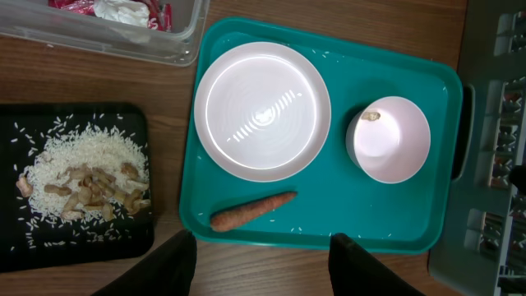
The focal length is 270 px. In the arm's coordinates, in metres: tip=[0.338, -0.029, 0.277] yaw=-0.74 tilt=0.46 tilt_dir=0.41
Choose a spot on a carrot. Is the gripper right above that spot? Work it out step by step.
Carrot: at (233, 218)
Going straight down, the gripper lands at: (222, 166)
Error right in the picture ≈ 0.014 m
Error up in the picture ≈ -0.070 m
Picture right, in the arm's axes = (cos(yaw), sin(yaw)) = (cos(-0.74), sin(-0.74)) = (0.738, -0.674)
Picture up, in the arm's axes = (-sin(yaw), cos(yaw)) = (0.674, 0.738)
Move = error right * picture right + error up * picture up = 0.014 * (0.738, -0.674) + (-0.070) * (0.674, 0.738) = (-0.037, -0.061) m
Goal = tip + move = (0.338, -0.029) + (-0.037, -0.061) = (0.301, -0.090) m
Distance to move = sqrt((-0.037)^2 + (-0.061)^2) = 0.071 m
Lined up (within 0.02 m)? 0.071 >= 0.02, so no
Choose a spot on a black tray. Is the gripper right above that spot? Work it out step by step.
Black tray: at (34, 116)
Going straight down, the gripper lands at: (222, 166)
Error right in the picture ≈ -0.227 m
Error up in the picture ≈ 0.061 m
Picture right, in the arm's axes = (cos(yaw), sin(yaw)) = (cos(-0.74), sin(-0.74)) = (0.738, -0.674)
Picture up, in the arm's axes = (-sin(yaw), cos(yaw)) = (0.674, 0.738)
Move = error right * picture right + error up * picture up = -0.227 * (0.738, -0.674) + 0.061 * (0.674, 0.738) = (-0.126, 0.198) m
Goal = tip + move = (0.338, -0.029) + (-0.126, 0.198) = (0.212, 0.169) m
Distance to move = sqrt((-0.126)^2 + 0.198^2) = 0.235 m
Lined up (within 0.02 m)? 0.235 >= 0.02, so no
